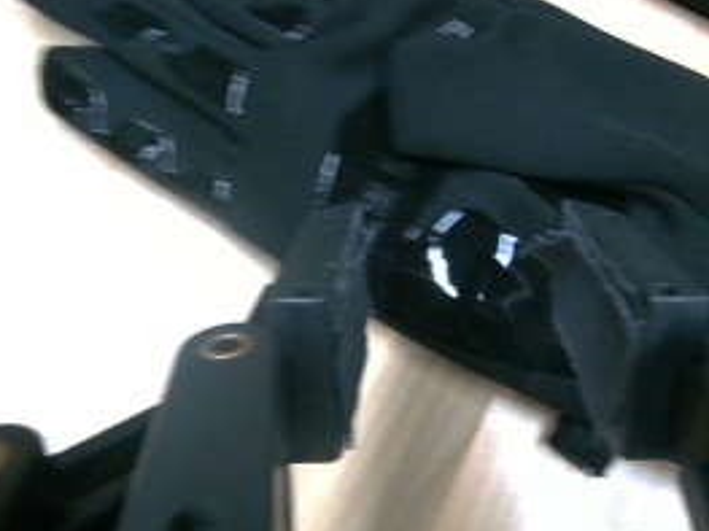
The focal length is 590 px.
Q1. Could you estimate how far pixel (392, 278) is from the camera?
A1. I'd say 10.4 cm.

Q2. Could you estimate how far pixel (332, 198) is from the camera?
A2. I'd say 11.0 cm.

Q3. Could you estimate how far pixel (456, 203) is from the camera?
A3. I'd say 10.7 cm.

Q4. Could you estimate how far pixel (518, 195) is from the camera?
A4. I'd say 10.9 cm.

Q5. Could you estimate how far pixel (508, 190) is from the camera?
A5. I'd say 10.9 cm.

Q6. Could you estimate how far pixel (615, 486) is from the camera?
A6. I'd say 11.9 cm.

